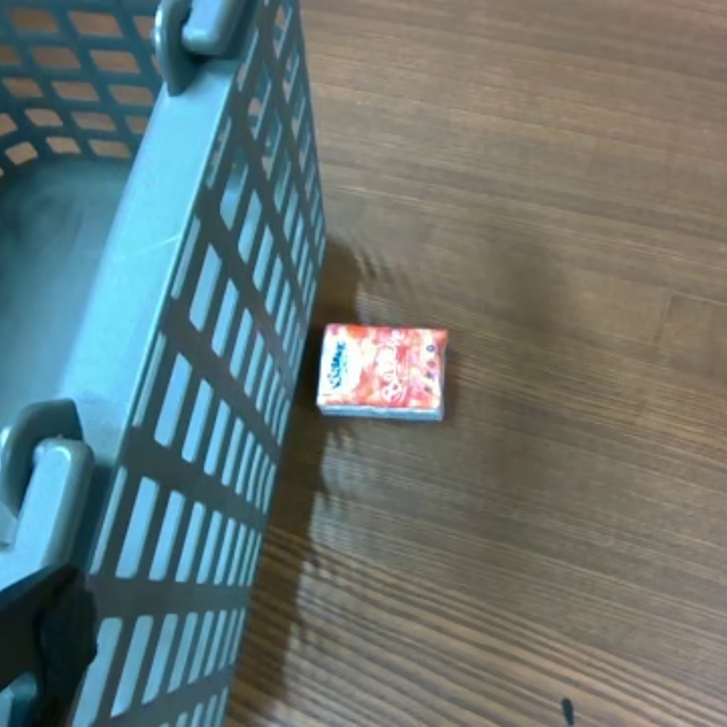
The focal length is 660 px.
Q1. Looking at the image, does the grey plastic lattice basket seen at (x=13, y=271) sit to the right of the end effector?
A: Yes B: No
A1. B

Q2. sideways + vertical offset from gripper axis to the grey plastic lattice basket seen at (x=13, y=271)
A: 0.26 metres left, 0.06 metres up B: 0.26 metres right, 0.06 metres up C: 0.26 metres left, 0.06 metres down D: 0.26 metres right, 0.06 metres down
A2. C

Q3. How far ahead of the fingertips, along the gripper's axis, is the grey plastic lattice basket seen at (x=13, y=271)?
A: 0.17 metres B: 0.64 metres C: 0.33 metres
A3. C

